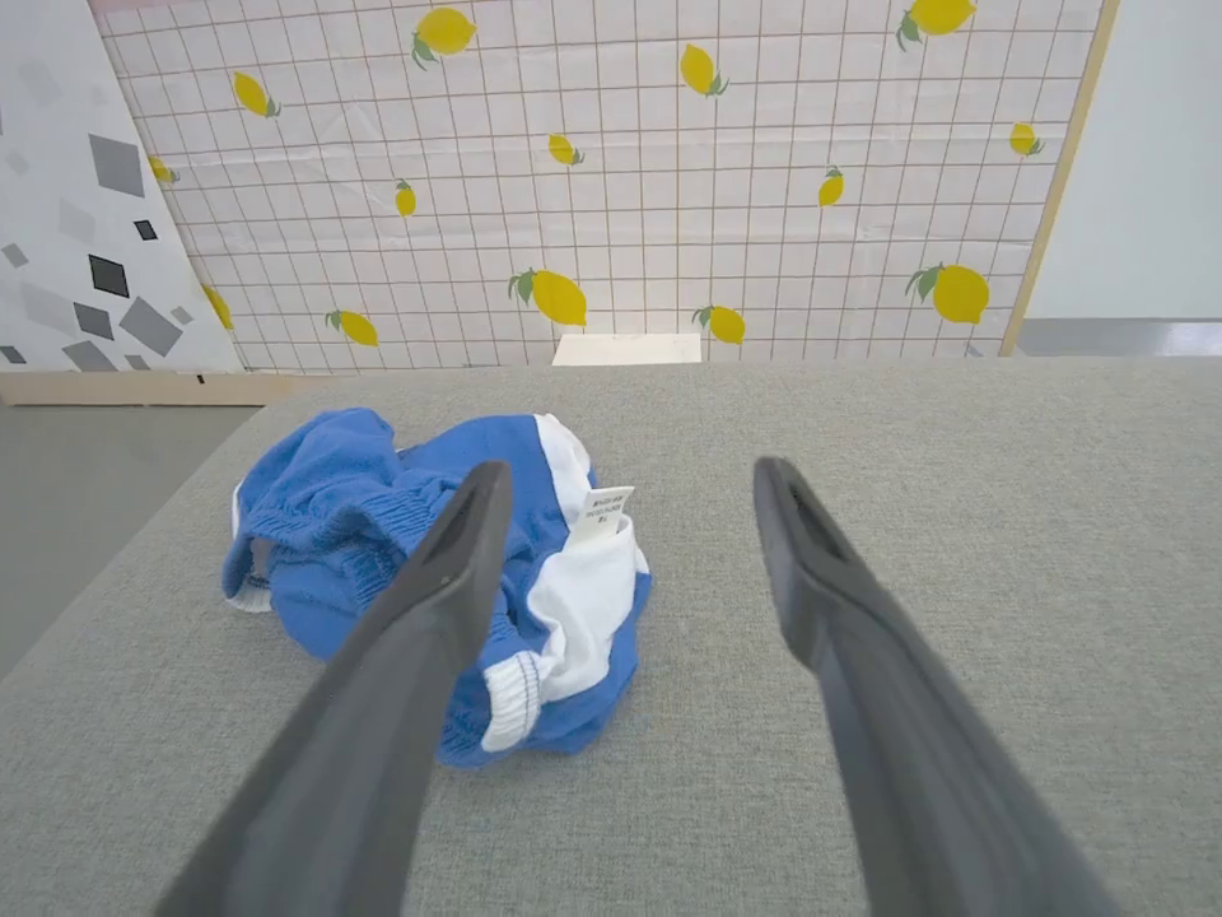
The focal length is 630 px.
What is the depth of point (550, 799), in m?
0.213
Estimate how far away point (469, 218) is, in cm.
89.8
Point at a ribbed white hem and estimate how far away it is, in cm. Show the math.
Position in the image: (509, 680)
Edge pixels: (510, 747), (514, 656)
Apparent span = √((514 - 510)² + (747 - 656)²) = 91 px
Actual span ≈ 2.8 cm
Distance from the camera = focal length × actual span / apparent span = 630 × 2.8 / 91 = 19.4 cm
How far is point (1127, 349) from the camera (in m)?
1.087
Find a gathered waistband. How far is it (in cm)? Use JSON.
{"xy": [357, 515], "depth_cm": 22.5}
